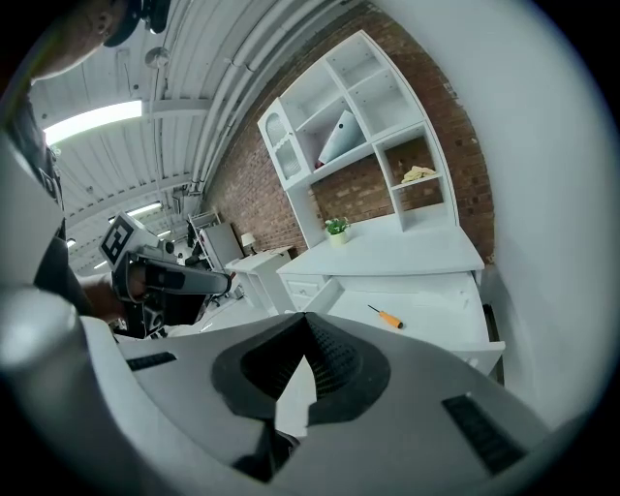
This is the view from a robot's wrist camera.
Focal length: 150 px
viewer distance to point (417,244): 54.1 centimeters
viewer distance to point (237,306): 233.2 centimeters
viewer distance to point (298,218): 116.4 centimeters
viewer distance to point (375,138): 59.7 centimeters
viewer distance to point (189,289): 13.8 centimeters
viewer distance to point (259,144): 154.3 centimeters
